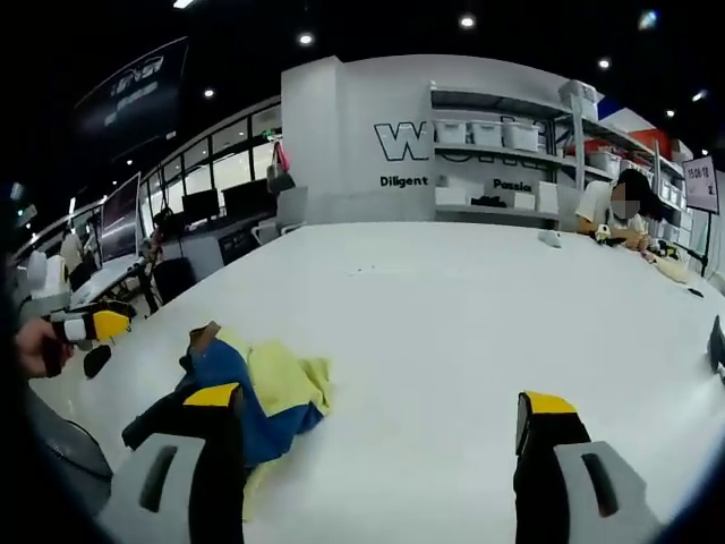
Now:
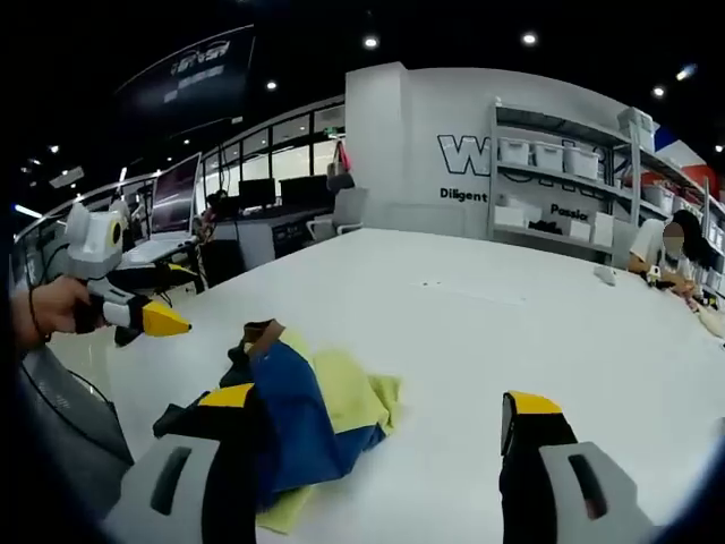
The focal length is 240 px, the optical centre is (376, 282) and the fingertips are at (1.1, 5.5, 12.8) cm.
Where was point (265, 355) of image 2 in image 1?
[203, 354]
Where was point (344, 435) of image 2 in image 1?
[277, 417]
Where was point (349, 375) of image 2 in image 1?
[280, 361]
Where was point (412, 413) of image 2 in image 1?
[345, 390]
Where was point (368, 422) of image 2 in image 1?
[299, 402]
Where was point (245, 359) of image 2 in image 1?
[191, 363]
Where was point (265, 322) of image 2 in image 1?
[206, 326]
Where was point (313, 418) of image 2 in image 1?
[248, 405]
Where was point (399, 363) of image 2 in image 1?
[335, 347]
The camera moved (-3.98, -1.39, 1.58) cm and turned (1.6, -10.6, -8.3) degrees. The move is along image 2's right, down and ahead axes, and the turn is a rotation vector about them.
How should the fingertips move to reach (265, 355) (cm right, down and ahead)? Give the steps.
Match in image 1: (203, 354)
Lens distortion: noticeable, but triangulation still works here
With the camera's turn undone = (203, 354) rotated by (-1.6, 10.6, 8.3) degrees = (254, 333)
Parallax in y = 333 − 355 = -22 px
Pixels from centre = 333 − 282 = 51 px
Depth = (focal length × move down − pixels from centre × move ahead) / parallax = (240 × (-1.39) − 51 × 1.58) / (-22) = (-333.6 − 80.58) / (-22) = -414.18 / (-22) = 18.8 cm
Right of the camera ≈ -9.7 cm
Down from the camera ≈ 6.5 cm
Offset = (right, down, depth) − fingertips = (-9.7, 6.5, 18.8) − (1.1, 5.5, 12.8) = (-10.8, 1.0, 6.0) cm
Between the fingers? no
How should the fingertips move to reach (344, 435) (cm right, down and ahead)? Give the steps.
Match in image 1: (277, 417)
Lens distortion: too large to triangulate
Depth by eye ≈ 15.7 cm
Right of the camera ≈ -2.4 cm
Down from the camera ≈ 11.8 cm
Offset = (right, down, depth) − fingertips = (-2.4, 11.8, 15.7) − (1.1, 5.5, 12.8) = (-3.5, 6.3, 2.9) cm
Between the fingers? no
